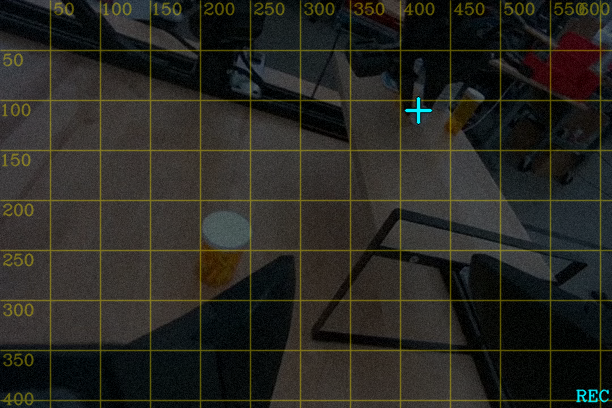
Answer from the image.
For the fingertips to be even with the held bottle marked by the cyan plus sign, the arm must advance 394 mm.
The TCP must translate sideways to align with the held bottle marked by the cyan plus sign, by 83 mm to the right.
